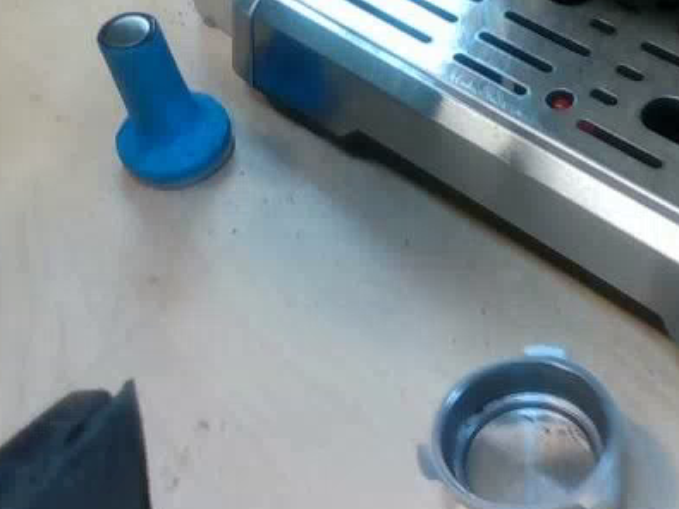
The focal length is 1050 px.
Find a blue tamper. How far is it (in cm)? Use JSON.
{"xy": [167, 109], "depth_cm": 44.1}
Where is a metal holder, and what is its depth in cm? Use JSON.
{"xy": [528, 446], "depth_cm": 35.3}
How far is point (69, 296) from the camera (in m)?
0.427
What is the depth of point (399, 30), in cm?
42.5
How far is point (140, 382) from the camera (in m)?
0.398
